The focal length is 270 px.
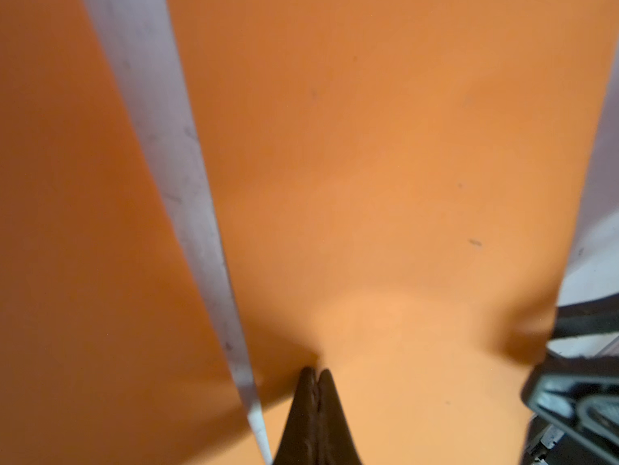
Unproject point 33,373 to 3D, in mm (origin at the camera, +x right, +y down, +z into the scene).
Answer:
(-56, 27, 56)

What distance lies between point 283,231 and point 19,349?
5.6 cm

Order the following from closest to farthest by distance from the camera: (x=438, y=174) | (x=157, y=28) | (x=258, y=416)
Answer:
(x=157, y=28), (x=438, y=174), (x=258, y=416)

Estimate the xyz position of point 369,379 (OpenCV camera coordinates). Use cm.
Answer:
(2.5, 5.5, 11.0)

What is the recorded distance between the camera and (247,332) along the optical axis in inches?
3.03

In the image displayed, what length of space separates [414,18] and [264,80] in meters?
0.03

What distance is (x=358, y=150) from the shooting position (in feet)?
0.21

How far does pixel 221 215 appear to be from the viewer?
0.06 metres

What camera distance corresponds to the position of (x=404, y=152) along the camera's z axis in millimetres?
66

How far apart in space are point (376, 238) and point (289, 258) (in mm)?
27

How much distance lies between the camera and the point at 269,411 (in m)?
0.09

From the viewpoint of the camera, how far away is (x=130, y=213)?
5.2cm

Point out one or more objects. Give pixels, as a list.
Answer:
- paper (406, 181)

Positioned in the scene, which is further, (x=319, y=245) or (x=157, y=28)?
(x=319, y=245)

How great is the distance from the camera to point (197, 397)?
76mm

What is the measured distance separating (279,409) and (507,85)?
0.11 m

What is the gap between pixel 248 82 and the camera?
0.168ft

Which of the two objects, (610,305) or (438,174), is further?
(610,305)
